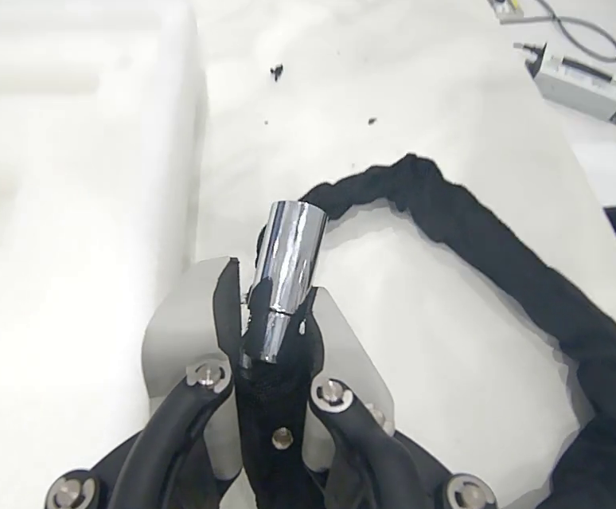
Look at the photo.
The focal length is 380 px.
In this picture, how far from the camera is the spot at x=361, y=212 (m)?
~0.222m
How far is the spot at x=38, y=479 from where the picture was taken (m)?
~0.111m
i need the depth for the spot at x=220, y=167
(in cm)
~23.0cm
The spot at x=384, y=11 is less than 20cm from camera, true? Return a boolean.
False
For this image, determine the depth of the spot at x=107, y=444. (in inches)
~4.6in
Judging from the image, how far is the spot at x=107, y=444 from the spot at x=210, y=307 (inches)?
~2.7in
